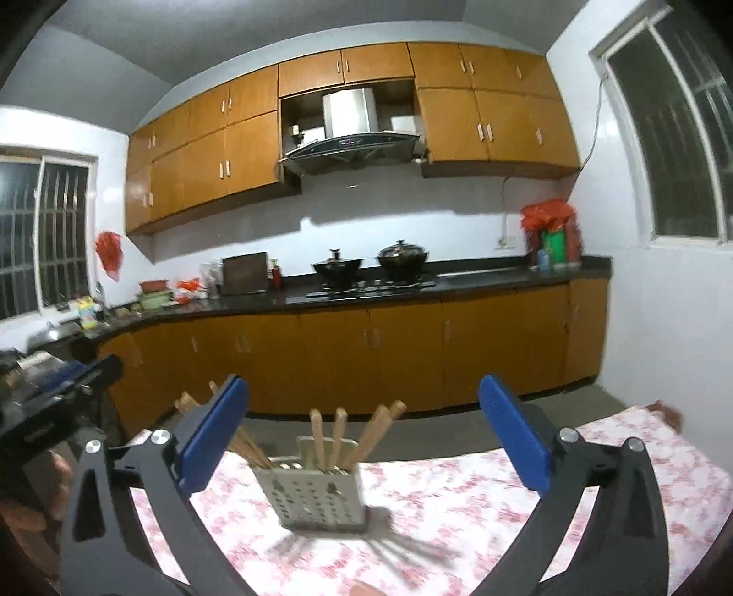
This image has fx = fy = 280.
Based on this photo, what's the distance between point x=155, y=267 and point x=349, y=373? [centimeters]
219.4
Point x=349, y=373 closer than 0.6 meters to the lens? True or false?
false
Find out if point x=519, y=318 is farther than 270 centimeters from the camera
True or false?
false
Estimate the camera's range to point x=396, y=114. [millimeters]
1785
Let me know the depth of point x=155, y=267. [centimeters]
219.8
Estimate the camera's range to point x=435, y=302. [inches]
56.0
